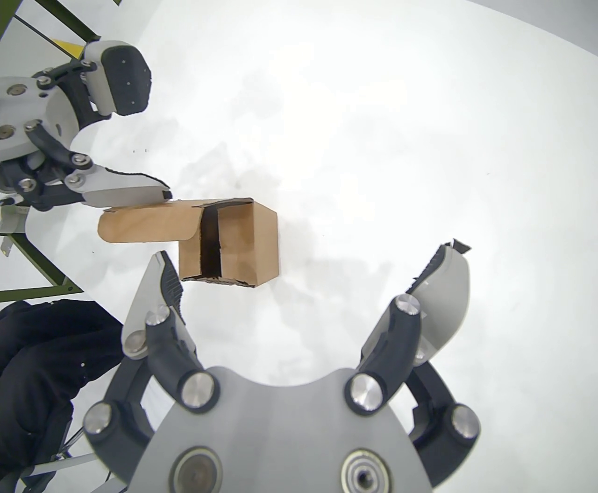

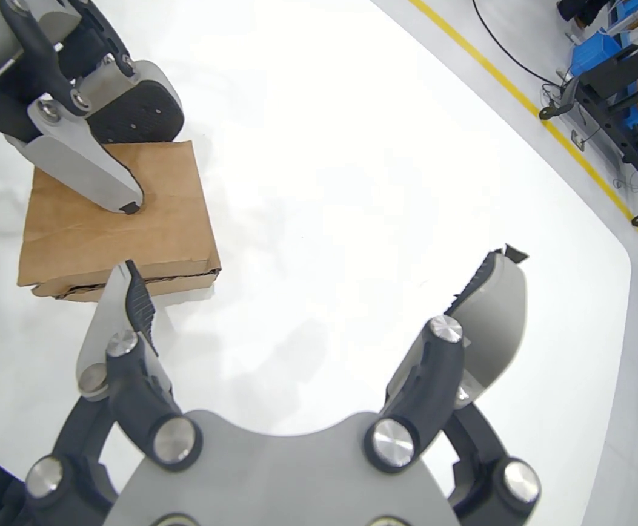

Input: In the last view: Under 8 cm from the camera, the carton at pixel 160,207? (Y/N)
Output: N.
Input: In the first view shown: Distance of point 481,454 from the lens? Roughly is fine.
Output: About 22 cm.
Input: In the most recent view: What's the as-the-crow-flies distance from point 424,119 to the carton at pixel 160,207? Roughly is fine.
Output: About 33 cm.
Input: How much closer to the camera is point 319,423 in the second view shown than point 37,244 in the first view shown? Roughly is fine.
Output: 14 cm.
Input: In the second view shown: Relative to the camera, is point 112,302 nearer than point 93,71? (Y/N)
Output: Y.
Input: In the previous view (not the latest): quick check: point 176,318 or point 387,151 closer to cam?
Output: Point 176,318.
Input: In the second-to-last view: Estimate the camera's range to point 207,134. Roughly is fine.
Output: About 31 cm.
